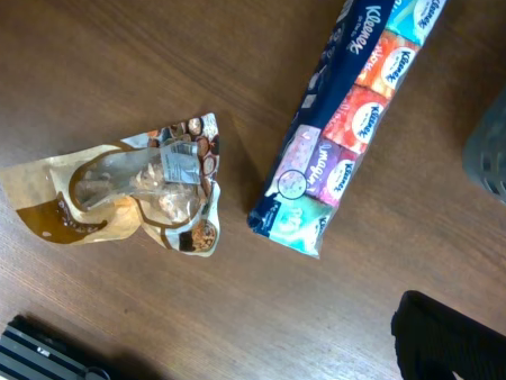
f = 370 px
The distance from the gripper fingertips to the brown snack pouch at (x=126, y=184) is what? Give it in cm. 28.2 cm, roughly.
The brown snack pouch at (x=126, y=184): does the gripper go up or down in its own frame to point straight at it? It's down.
